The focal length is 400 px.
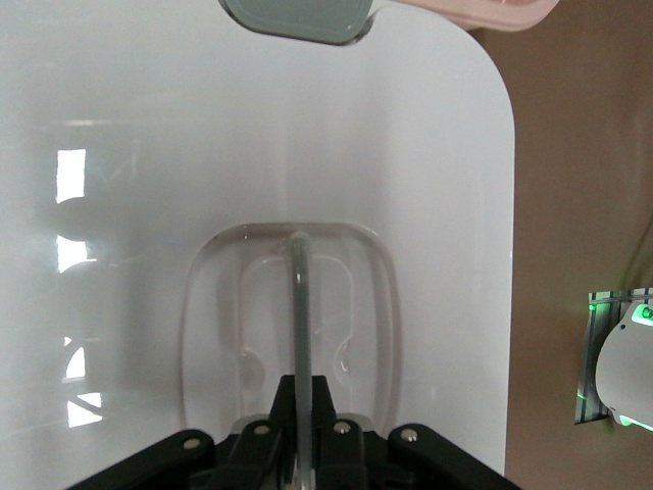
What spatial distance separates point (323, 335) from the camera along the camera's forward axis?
0.657 feet

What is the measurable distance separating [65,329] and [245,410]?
0.282ft

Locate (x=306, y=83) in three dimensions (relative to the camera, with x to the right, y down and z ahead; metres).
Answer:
(-0.011, -0.082, 0.194)

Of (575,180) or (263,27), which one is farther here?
(575,180)

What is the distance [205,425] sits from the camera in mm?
183

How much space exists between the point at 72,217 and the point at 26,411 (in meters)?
0.08

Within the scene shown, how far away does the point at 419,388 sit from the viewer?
0.21 metres

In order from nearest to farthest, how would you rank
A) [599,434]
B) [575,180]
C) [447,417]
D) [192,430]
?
1. [192,430]
2. [447,417]
3. [575,180]
4. [599,434]

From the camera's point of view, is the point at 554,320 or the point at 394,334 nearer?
the point at 394,334

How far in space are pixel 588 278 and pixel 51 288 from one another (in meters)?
0.60

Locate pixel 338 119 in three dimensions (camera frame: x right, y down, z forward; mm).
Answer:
(4, -65, 199)

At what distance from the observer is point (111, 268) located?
0.17 metres

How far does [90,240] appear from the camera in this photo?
168 millimetres

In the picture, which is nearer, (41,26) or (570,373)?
(41,26)

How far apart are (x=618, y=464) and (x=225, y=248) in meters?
0.75

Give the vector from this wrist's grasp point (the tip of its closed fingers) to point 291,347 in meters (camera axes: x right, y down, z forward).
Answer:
(-0.008, -0.016, 0.021)

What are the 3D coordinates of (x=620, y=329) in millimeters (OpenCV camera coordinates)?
(415, 114, 558)

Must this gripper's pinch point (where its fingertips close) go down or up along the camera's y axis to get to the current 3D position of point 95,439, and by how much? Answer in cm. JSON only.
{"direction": "down", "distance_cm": 1.9}

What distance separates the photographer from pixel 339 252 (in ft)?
0.67

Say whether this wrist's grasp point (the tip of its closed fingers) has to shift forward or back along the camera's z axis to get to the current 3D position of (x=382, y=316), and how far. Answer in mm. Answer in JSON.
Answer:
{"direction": "forward", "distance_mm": 44}

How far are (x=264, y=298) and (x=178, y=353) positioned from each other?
4.6 cm

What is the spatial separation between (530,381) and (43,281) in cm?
55.1

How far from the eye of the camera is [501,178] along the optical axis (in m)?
0.22

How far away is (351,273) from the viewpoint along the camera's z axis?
204mm

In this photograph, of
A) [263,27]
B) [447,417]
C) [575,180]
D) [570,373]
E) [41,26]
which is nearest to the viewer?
[41,26]

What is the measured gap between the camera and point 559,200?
0.50m

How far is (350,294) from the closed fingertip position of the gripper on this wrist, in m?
0.06
